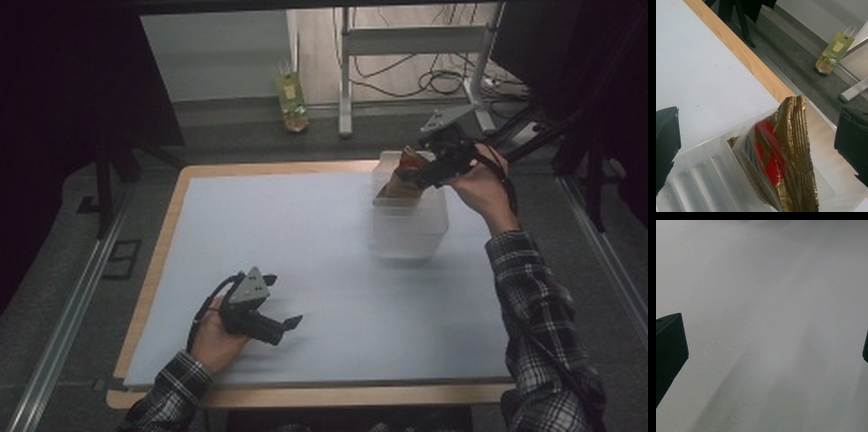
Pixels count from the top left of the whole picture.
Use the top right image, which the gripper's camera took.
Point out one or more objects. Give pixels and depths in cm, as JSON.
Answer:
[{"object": "gold snack packet", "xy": [784, 155], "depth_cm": 10.9}]

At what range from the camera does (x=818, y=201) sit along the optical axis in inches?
3.87

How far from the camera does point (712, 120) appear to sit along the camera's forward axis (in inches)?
12.12

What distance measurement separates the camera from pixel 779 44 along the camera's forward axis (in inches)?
59.49

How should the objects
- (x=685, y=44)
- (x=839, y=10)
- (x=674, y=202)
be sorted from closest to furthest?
(x=674, y=202), (x=685, y=44), (x=839, y=10)

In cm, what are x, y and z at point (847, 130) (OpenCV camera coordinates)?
(3.7, 1.1, 8.8)

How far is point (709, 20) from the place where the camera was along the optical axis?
1.544 ft

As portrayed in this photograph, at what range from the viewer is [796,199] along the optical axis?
102 millimetres

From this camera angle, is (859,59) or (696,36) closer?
(696,36)

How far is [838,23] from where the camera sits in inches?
54.83

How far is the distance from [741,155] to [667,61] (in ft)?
0.881

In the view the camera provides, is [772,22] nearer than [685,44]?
No

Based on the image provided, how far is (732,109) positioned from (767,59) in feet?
3.642

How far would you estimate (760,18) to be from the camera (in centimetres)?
164.2

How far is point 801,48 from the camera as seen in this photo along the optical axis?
1544 mm

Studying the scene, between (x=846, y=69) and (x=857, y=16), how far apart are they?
1.198 feet

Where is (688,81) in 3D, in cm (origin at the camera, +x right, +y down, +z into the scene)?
(-13.2, -4.4, 33.6)
